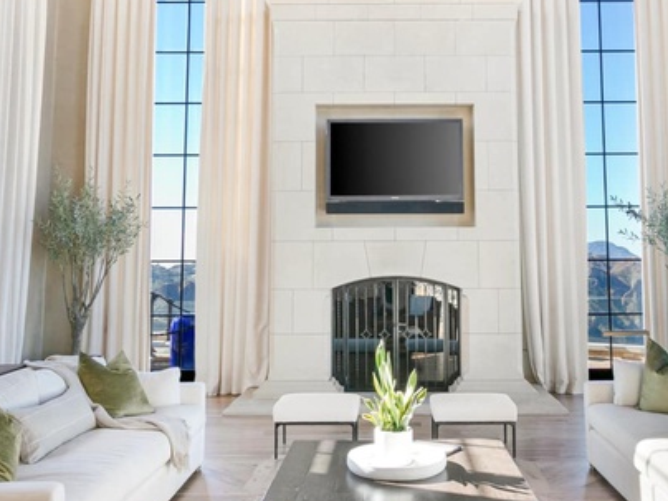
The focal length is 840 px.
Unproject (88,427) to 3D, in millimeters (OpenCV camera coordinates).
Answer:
(-1204, 860, 4385)

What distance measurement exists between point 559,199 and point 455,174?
1.03m

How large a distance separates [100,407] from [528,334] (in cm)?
430

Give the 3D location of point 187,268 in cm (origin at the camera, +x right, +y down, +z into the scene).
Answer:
(-139, 15, 830)

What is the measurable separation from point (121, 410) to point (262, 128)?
380 centimetres

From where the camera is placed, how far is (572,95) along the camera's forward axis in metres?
7.62

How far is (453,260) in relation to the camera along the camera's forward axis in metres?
7.30

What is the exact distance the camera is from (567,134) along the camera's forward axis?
300 inches

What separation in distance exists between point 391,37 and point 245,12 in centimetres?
149

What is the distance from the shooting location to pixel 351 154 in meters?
7.40

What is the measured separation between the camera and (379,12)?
7.34 m

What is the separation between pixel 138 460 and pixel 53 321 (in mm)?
4525

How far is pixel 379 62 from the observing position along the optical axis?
7.36 m

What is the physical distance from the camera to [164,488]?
4.30m

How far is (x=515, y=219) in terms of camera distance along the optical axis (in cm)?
729

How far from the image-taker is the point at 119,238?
7624 millimetres

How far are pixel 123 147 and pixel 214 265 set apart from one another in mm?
1420

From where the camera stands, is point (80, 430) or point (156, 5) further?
point (156, 5)

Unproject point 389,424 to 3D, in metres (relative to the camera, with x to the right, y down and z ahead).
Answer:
(0.23, 0.69, 3.45)

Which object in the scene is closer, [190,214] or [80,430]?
[80,430]

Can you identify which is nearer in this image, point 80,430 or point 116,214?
point 80,430
